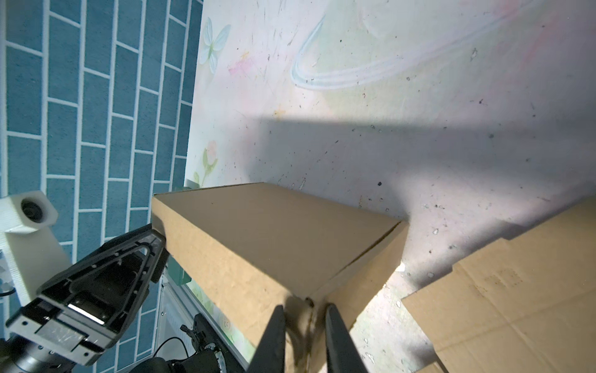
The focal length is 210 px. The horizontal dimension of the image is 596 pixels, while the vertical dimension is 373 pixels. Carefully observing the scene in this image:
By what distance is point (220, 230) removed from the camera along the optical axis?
0.14 meters

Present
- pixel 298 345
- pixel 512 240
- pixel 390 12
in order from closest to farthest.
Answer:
pixel 298 345, pixel 512 240, pixel 390 12

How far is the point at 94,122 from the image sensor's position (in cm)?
41.0

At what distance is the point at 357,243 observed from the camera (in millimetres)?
140

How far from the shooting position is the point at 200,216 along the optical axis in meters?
0.16

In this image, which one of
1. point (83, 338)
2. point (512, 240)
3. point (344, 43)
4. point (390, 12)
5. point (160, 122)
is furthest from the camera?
point (160, 122)

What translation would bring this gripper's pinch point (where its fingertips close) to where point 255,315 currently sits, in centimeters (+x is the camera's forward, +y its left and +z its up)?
(1.2, 2.3, -0.6)

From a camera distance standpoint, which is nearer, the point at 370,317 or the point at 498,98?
the point at 498,98

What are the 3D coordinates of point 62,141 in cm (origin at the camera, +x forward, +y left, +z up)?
(38.6, 44.2, 9.3)

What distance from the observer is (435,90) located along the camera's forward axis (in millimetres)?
183

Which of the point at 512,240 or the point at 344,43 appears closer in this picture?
the point at 512,240

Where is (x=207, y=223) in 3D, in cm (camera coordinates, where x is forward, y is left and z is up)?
(14.9, 6.8, -1.9)

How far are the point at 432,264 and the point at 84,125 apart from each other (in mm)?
603

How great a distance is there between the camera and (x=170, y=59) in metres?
0.48

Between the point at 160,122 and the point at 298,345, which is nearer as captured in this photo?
the point at 298,345

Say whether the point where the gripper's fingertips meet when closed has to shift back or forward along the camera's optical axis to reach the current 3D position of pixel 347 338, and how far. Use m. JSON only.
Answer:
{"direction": "back", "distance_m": 0.021}

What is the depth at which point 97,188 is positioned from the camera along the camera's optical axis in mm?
437

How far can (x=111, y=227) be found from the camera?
47.0 cm

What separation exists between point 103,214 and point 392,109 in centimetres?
58.9

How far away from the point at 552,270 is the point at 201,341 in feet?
1.66

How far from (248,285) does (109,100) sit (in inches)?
20.64

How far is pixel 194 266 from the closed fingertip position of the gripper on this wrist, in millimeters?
100

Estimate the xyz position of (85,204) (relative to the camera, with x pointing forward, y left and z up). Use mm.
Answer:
(429, 447, -17)

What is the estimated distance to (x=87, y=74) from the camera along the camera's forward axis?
38.9cm

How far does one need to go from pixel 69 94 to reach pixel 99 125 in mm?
58

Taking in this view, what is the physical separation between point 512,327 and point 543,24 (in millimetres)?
199

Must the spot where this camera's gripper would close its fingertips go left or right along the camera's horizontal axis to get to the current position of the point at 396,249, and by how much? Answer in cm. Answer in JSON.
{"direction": "right", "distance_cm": 7.6}
